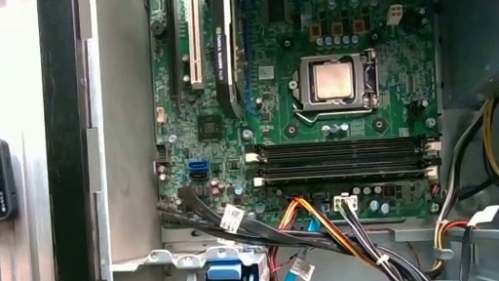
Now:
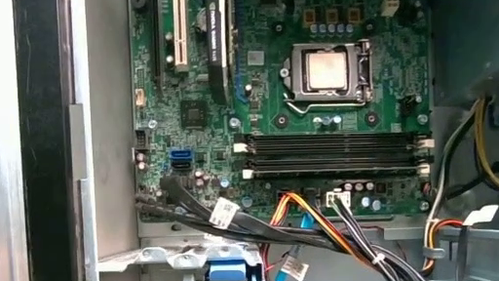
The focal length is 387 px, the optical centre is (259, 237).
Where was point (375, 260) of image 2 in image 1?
[379, 261]
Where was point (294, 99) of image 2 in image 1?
[303, 109]
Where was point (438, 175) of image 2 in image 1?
[448, 176]
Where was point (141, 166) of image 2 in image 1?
[162, 177]
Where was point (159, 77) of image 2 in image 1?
[177, 96]
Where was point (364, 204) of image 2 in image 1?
[373, 207]
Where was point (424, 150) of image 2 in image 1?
[433, 153]
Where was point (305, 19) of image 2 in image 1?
[311, 33]
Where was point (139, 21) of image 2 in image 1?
[159, 46]
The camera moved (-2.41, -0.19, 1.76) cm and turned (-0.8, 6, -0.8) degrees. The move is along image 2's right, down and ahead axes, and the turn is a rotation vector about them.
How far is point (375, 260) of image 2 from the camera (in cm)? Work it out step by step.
Match in image 1: (379, 261)
Lens distortion: small
With the camera's turn undone = (379, 261) rotated by (0.8, -6, 0.8) degrees = (335, 256)
Parallax in x = 335 - 375 = -40 px
Pixels from centre = 335 - 259 = 76 px
Depth = (focal length * move right - pixels from centre * move ahead) / parallax = (387 * (-2.41) - 76 * 1.76) / (-40) = (-932.67 - 133.76) / (-40) = -1066.43 / (-40) = 26.7 cm
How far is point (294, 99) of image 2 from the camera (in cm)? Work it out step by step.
Match in image 1: (303, 109)
Lens distortion: small
With the camera's turn undone = (303, 109) rotated by (0.8, -6, 0.8) degrees = (264, 104)
Parallax in x = 264 - 294 = -30 px
Pixels from centre = 264 - 259 = 5 px
Depth = (focal length * move right - pixels from centre * move ahead) / parallax = (387 * (-2.41) - 5 * 1.76) / (-30) = (-932.67 - 8.8) / (-30) = -941.47 / (-30) = 31.4 cm
